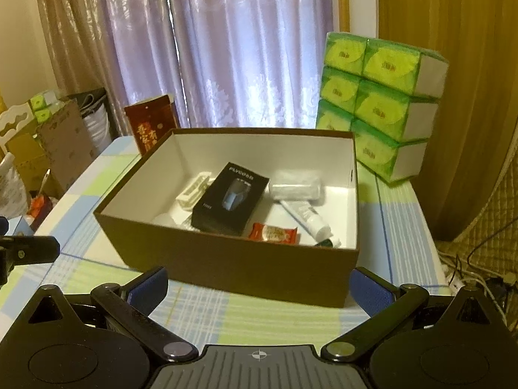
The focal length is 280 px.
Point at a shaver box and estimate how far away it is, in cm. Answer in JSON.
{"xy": [225, 207], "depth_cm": 41.8}
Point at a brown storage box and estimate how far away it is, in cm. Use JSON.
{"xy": [308, 274], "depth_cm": 29.5}
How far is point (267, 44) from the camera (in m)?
1.290
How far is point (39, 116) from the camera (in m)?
1.149
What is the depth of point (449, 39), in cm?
47.1
